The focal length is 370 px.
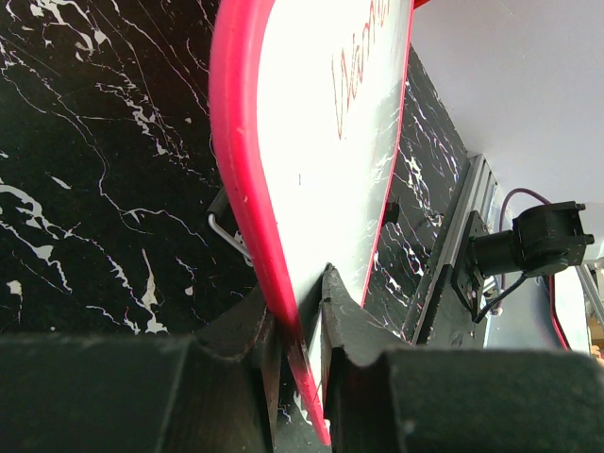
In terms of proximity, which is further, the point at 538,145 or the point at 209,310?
the point at 538,145

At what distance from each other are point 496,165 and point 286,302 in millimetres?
819

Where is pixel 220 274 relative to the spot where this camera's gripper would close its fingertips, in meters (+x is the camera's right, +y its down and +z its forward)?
(-0.056, 0.012, 0.108)

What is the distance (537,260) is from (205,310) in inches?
17.90

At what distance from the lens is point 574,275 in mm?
1060

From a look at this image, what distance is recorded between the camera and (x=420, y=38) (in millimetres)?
697

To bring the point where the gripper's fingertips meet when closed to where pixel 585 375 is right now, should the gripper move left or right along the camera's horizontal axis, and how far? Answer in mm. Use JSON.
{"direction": "right", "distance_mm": 27}

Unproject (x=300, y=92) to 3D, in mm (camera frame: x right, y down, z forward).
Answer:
(-1, -30, 80)

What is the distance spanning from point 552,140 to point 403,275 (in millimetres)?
513

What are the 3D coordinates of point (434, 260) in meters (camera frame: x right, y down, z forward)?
(0.182, 0.042, 0.510)

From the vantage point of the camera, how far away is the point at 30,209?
187 millimetres

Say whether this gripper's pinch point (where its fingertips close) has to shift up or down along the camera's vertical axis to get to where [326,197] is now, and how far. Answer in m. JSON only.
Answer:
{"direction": "up", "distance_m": 0.030}

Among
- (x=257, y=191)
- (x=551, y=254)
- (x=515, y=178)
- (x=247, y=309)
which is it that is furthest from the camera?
(x=515, y=178)

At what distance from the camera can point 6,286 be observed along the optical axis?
6.78 inches

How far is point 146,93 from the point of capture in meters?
0.252

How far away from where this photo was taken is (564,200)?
766 millimetres

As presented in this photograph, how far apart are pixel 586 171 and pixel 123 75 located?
826mm

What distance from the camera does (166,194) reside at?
0.799 ft

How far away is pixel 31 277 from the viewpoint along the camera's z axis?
18.0cm

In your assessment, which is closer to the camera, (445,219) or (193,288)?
(193,288)

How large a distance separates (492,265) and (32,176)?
0.569 m

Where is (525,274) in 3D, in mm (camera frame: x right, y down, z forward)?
(312, 62, 512)

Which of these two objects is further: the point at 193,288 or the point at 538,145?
the point at 538,145

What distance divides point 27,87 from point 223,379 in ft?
0.764

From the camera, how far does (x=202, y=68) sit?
0.294 m

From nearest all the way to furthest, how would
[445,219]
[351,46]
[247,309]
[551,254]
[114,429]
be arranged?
[114,429] < [247,309] < [351,46] < [551,254] < [445,219]

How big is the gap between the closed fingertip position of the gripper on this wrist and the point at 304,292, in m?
0.042
